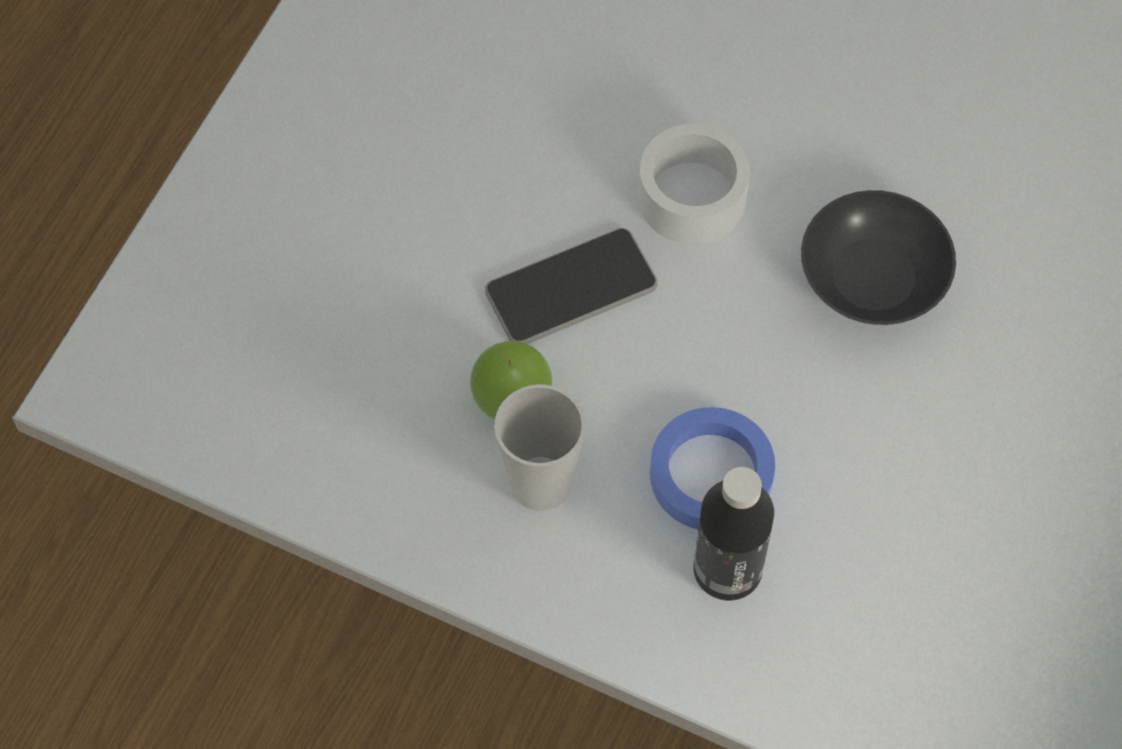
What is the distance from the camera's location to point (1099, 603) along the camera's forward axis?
6.431ft

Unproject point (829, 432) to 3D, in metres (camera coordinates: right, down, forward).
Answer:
(0.234, 0.051, 2.032)

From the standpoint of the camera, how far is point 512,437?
6.446ft

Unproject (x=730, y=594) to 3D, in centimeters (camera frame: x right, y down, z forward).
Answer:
(14.1, 18.3, 194.8)

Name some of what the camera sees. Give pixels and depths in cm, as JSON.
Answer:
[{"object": "bowl", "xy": [878, 257], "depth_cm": 210.8}]

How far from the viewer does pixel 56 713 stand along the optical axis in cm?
261.9

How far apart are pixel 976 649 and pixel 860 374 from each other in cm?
26.9

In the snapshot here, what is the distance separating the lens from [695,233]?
2101 millimetres

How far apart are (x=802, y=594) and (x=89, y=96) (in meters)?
1.418

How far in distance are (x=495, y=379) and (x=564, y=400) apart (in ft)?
0.276

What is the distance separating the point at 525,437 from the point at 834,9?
1.834 ft

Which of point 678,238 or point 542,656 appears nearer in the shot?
point 542,656

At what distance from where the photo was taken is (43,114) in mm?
2983

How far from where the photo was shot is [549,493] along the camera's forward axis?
6.421ft

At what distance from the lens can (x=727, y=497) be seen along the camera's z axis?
182.0 cm

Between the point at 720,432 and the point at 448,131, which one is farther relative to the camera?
the point at 448,131

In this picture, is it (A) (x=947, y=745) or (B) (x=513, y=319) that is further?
(B) (x=513, y=319)

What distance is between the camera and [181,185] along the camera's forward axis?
214.5 centimetres
